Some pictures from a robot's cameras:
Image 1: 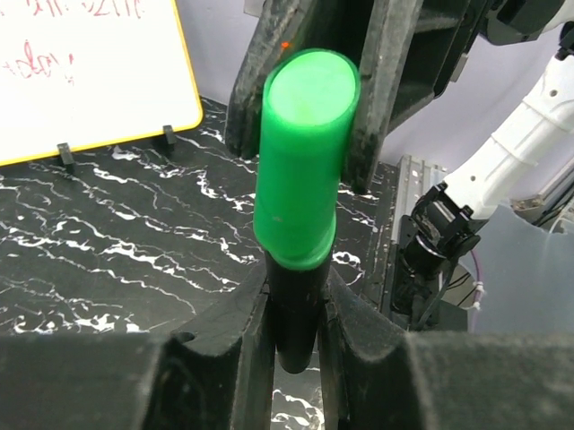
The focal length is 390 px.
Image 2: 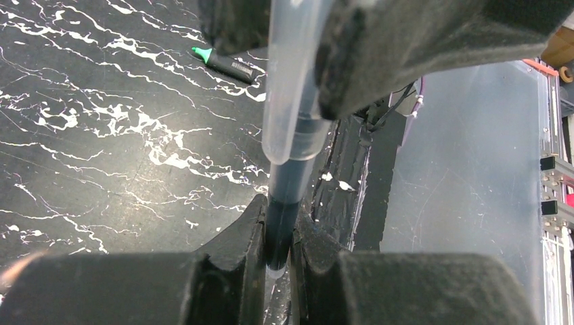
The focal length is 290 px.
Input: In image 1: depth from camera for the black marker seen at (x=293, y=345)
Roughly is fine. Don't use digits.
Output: twelve centimetres
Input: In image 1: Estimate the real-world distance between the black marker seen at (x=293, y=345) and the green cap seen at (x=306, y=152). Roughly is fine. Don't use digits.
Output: seven centimetres
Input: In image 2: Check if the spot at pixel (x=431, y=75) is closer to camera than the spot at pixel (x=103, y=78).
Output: nope
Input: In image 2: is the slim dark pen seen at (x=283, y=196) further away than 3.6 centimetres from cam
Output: yep
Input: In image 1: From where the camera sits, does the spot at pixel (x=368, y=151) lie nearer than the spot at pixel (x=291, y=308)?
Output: yep
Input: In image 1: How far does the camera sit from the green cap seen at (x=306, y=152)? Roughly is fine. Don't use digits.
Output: six centimetres
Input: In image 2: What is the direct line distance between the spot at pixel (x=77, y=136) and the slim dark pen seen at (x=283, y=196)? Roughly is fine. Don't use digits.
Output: thirty-seven centimetres
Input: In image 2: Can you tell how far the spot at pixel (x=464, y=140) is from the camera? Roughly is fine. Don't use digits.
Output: fifty-nine centimetres
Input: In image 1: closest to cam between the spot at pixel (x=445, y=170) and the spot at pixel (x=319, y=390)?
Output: the spot at pixel (x=319, y=390)
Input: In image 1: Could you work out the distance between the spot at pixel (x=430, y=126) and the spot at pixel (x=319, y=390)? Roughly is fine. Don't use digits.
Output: fifty-five centimetres
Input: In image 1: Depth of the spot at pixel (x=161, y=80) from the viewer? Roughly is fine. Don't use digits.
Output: sixty-two centimetres
